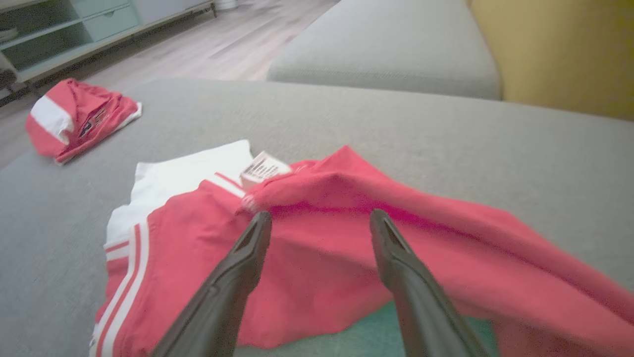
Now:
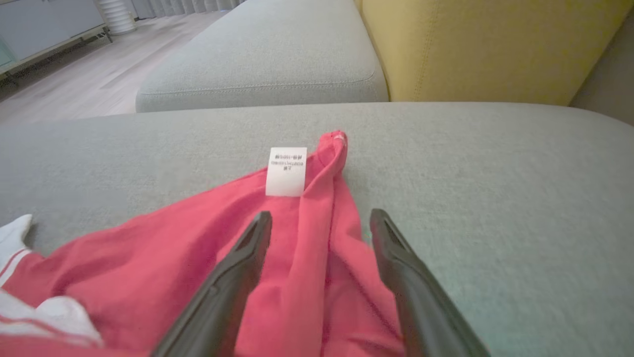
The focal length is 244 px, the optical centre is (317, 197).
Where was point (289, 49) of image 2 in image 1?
[411, 42]
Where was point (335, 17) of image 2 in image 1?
[450, 16]
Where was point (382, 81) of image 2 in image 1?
[498, 82]
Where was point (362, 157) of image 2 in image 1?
[505, 143]
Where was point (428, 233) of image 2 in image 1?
[567, 206]
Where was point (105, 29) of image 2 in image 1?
[212, 4]
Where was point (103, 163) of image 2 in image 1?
[285, 116]
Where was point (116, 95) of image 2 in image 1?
[221, 66]
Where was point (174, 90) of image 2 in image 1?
[305, 68]
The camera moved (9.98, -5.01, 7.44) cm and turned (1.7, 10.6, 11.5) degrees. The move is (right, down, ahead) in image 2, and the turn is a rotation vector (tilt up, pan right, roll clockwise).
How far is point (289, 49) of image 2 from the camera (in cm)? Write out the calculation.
Same point in image 1: (411, 42)
Lens distortion: small
Without the rotation = (411, 42) rotated by (-1.7, -10.6, -11.5) degrees = (332, 48)
Disparity in x = 332 − 289 = 43 px
Pixels from centre = 332 − 317 = 15 px
Depth = (focal length × move right − pixels from centre × move ahead) ÷ disparity = (244 × 9.98 − 15 × 7.44) ÷ 43 = (2435.12 − 111.6) ÷ 43 = 2323.52 ÷ 43 = 54.0 cm
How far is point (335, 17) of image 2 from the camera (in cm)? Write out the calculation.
Same point in image 1: (450, 16)
Lens distortion: too large to triangulate
Estimated depth ≈ 74.8 cm
